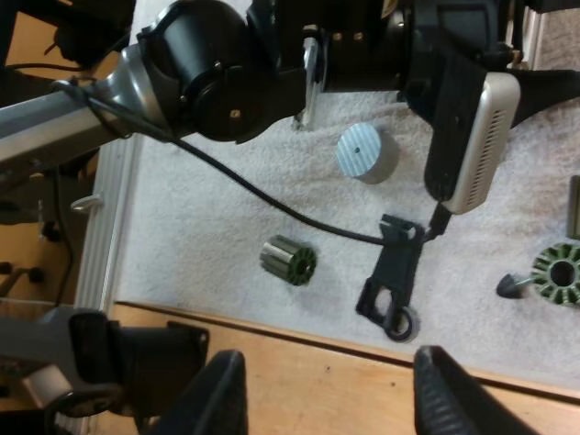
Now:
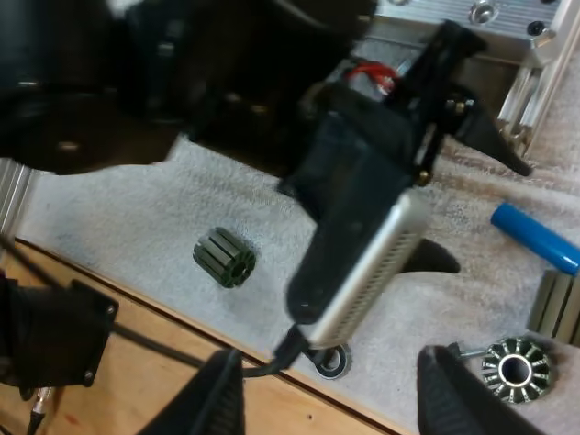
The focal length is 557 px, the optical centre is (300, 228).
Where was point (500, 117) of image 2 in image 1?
hidden
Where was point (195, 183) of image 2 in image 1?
[253, 207]
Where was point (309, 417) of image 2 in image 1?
[392, 384]
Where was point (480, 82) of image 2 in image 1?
hidden
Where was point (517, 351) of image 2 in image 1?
[561, 256]
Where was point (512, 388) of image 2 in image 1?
[563, 290]
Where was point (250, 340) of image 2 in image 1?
[326, 330]
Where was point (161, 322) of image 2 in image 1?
[247, 337]
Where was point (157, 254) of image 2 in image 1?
[233, 278]
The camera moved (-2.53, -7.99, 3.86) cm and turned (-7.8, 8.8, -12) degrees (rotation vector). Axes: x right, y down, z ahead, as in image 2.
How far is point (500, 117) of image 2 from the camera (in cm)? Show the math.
In image 1: hidden, so can't triangulate
Estimated depth ≈ 39.1 cm
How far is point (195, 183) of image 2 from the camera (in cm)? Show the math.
In image 1: (253, 207)
Lens distortion: small
With the camera's turn undone = (253, 207) rotated by (7.8, -8.8, 12) degrees = (178, 110)
Disparity in y = 110 - 183 = -73 px
Pixels from centre = 110 - 228 = -118 px
Depth = (focal length × move down - pixels from centre × move ahead) / disparity = (557 × (-7.99) - (-118) × 3.86) / (-73) = (-4450.43 - (-455.48)) / (-73) = -3994.95 / (-73) = 54.7 cm
